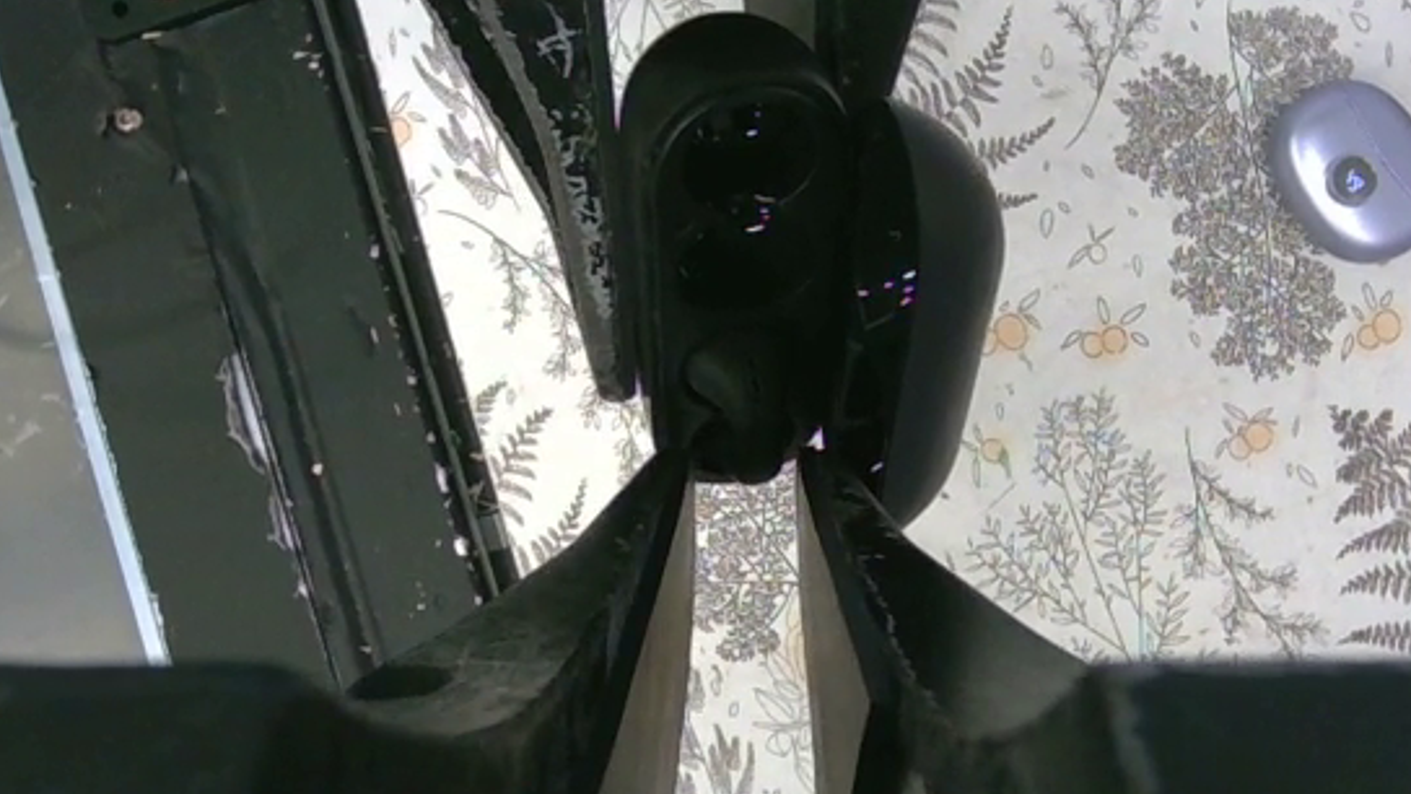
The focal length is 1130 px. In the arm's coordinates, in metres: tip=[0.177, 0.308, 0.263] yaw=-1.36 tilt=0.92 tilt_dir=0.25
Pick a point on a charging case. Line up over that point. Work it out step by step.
Charging case: pixel (740, 221)
Going straight down, the gripper lands at: (743, 475)
Gap right in the image ~ 0.001 m
Gap up in the image ~ 0.030 m
Image right, in the arm's axes = (cos(yaw), sin(yaw)) = (cos(-1.36), sin(-1.36)) = (0.209, -0.978)
Image up, in the arm's axes = (-sin(yaw), cos(yaw)) = (0.978, 0.209)
Move = gap right * image right + gap up * image up = 0.001 * (0.209, -0.978) + 0.030 * (0.978, 0.209) = (0.030, 0.005) m
New position = tip + move = (0.177, 0.308) + (0.030, 0.005) = (0.207, 0.313) m
Distance to move = sqrt(0.030**2 + 0.005**2) = 0.030 m
Lined up before the move (within 0.02 m)? 0.030 >= 0.02, so no
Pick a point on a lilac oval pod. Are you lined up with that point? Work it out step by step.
Lilac oval pod: pixel (1357, 169)
Going straight down, the gripper lands at: (743, 475)
Gap right in the image ~ 0.190 m
Gap up in the image ~ 0.081 m
Image right, in the arm's axes = (cos(yaw), sin(yaw)) = (cos(-1.36), sin(-1.36)) = (0.209, -0.978)
Image up, in the arm's axes = (-sin(yaw), cos(yaw)) = (0.978, 0.209)
Move = gap right * image right + gap up * image up = 0.190 * (0.209, -0.978) + 0.081 * (0.978, 0.209) = (0.119, -0.169) m
New position = tip + move = (0.177, 0.308) + (0.119, -0.169) = (0.296, 0.139) m
Distance to move = sqrt(0.119**2 + (-0.169)**2) = 0.207 m
Lined up (within 0.02 m)? 0.207 >= 0.02, so no
